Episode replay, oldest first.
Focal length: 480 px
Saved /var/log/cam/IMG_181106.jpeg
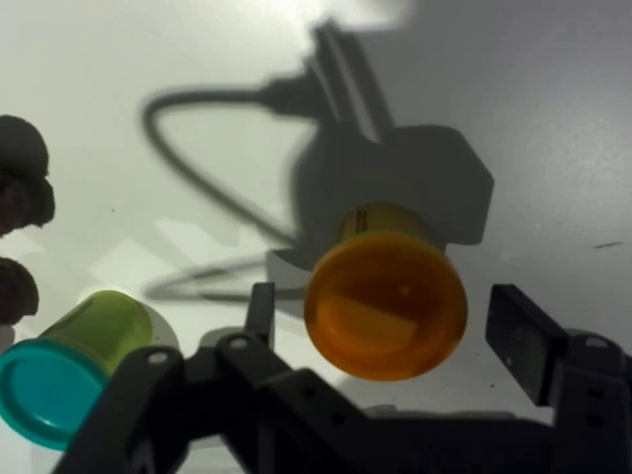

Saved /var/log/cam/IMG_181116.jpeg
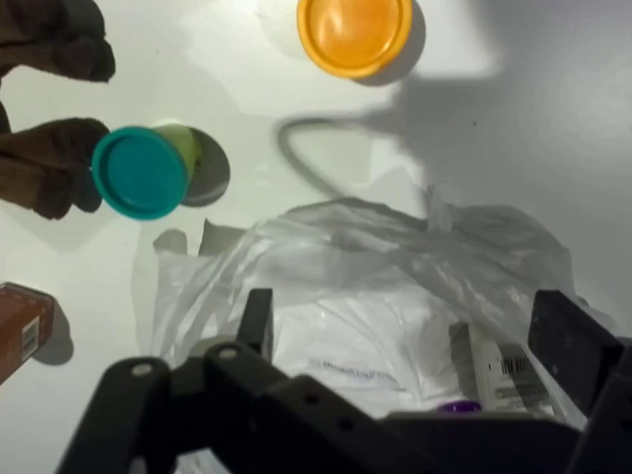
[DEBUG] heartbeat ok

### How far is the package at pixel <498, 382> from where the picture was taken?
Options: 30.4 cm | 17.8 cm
30.4 cm

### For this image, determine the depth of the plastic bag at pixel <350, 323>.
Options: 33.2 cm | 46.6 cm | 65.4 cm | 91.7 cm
33.2 cm

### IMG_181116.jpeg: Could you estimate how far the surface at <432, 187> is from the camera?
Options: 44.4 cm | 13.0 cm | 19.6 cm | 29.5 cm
29.5 cm

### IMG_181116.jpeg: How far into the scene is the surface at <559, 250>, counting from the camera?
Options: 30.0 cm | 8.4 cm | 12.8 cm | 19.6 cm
30.0 cm

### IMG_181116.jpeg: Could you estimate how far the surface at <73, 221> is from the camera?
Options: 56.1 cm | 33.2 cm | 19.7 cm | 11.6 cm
33.2 cm

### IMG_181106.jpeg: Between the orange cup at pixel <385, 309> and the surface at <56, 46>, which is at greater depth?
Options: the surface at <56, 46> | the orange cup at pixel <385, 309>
the surface at <56, 46>

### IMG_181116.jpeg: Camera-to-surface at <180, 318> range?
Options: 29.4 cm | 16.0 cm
29.4 cm

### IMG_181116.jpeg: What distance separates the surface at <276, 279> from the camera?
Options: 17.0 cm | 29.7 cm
29.7 cm

